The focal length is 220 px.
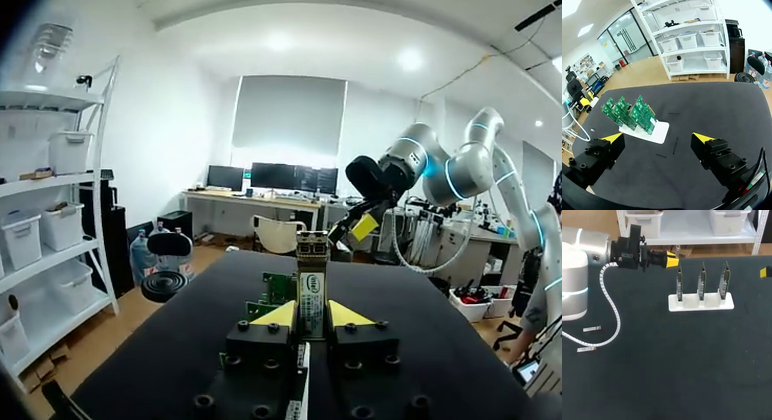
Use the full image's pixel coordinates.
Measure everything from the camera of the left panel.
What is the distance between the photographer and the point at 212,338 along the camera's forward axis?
1.066 feet

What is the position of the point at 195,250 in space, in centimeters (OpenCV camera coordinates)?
(-113.1, 51.1, 271.2)

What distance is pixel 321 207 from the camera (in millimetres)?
2577

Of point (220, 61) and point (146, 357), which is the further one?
point (220, 61)

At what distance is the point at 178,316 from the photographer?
363 millimetres

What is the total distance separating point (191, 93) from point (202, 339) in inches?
119.18

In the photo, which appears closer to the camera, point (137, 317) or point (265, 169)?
point (137, 317)

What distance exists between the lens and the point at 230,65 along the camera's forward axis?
2.628m

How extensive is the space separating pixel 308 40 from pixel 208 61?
1.440 metres

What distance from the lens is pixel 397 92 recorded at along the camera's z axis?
2.644 metres

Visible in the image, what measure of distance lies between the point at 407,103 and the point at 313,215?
2271 mm

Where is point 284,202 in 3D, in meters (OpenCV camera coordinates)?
(0.041, -0.090, 2.543)

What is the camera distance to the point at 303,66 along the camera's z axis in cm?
256.0

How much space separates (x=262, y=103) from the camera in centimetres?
309.1

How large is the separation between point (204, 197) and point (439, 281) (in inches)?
107.93

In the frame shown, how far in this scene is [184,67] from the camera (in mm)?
2197

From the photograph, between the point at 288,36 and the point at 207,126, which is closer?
the point at 288,36

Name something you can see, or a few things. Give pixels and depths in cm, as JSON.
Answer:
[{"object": "optical module", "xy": [311, 279], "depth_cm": 11.3}]
